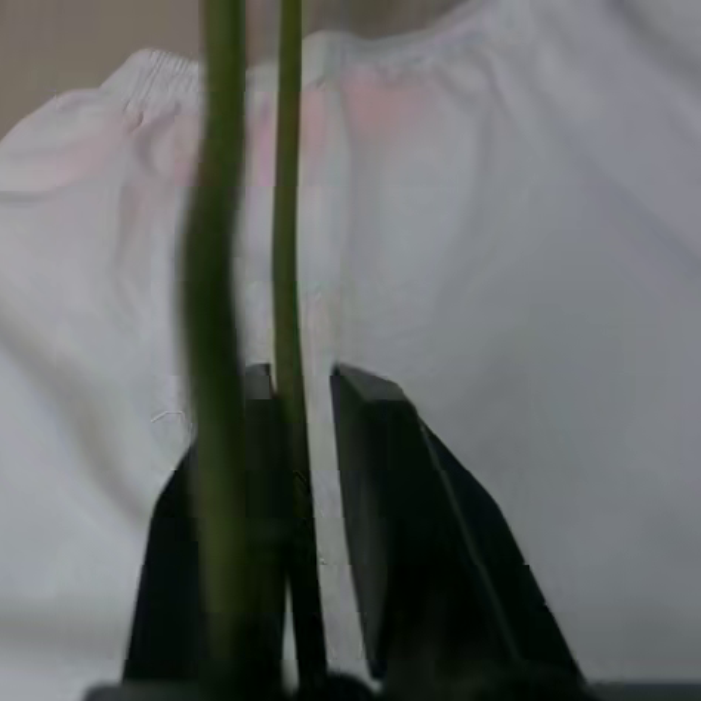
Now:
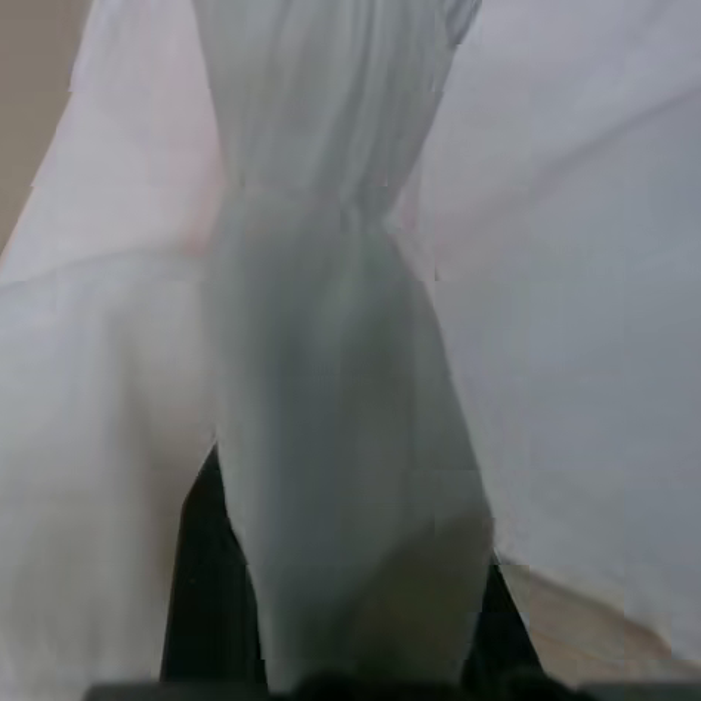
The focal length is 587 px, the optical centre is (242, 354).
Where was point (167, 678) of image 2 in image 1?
on the gripper
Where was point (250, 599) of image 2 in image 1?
on the gripper
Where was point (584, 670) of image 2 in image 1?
out of view
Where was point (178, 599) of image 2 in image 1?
on the gripper
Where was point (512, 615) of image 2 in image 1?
on the gripper
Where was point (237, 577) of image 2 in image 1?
on the gripper
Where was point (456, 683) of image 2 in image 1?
on the gripper
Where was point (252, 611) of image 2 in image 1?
on the gripper
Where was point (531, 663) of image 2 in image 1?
on the gripper
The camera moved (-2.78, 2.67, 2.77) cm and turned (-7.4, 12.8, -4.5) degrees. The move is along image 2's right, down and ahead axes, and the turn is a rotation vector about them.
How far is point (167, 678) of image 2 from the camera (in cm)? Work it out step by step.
Match in image 1: it moves with the camera, so can't triangulate
Estimated depth ≈ 5.9 cm
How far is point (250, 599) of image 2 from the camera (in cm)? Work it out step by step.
Match in image 1: it moves with the camera, so can't triangulate
Estimated depth ≈ 6.1 cm
